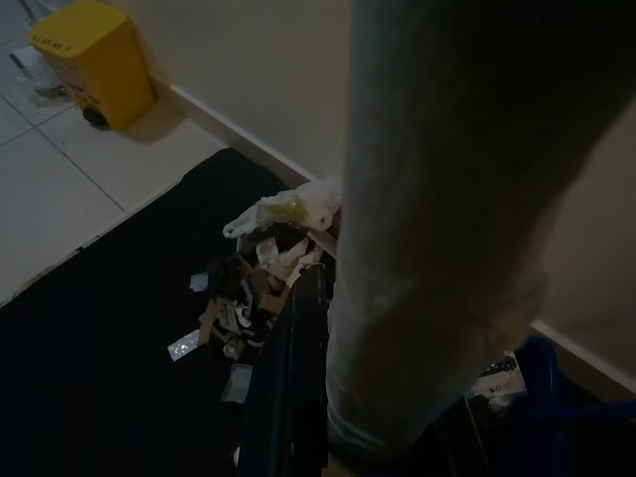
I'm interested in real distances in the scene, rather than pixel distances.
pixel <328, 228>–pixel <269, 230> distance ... 127 mm
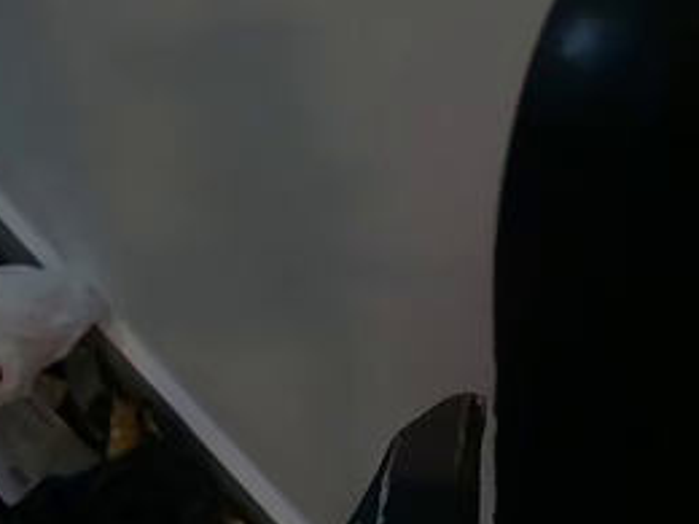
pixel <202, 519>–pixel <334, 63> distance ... 436 mm
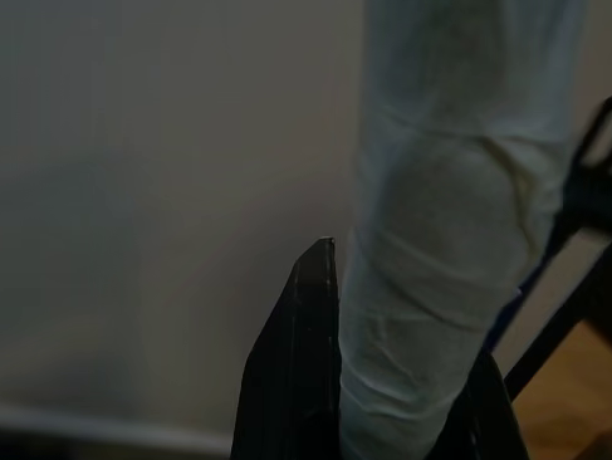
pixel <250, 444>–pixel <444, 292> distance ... 32 mm
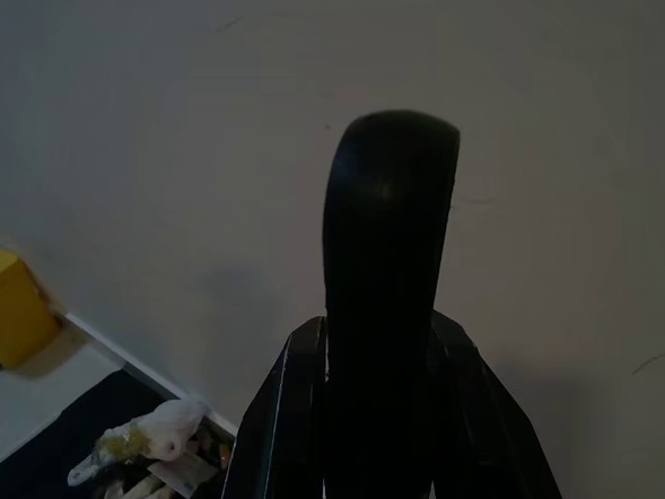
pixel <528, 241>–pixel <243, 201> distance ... 250 mm
